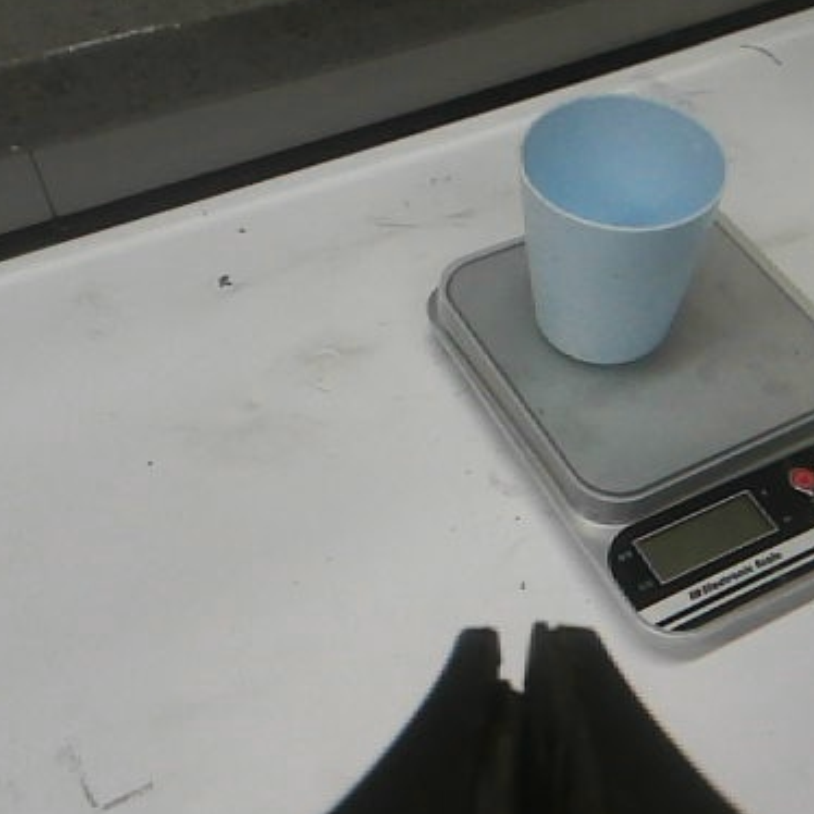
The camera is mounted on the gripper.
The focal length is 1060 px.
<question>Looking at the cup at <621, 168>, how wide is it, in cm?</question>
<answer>6.6 cm</answer>
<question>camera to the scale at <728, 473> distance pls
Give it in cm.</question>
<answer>42.4 cm</answer>
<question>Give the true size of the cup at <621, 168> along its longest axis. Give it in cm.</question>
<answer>10.1 cm</answer>
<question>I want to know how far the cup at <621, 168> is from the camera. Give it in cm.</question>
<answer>42.3 cm</answer>
